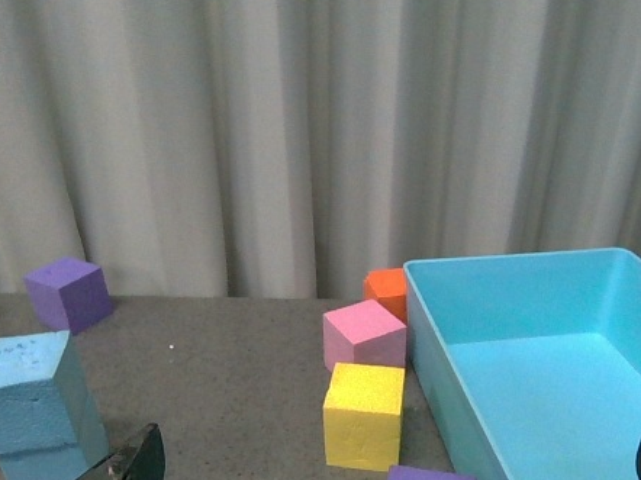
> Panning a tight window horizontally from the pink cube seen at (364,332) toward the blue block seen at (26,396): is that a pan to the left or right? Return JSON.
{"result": "left"}
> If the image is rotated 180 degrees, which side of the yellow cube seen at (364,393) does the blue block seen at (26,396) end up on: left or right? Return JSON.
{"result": "right"}
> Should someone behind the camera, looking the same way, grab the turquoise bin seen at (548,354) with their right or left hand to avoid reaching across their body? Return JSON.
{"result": "right"}
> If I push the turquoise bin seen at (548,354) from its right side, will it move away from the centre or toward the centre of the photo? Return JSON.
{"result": "toward the centre"}
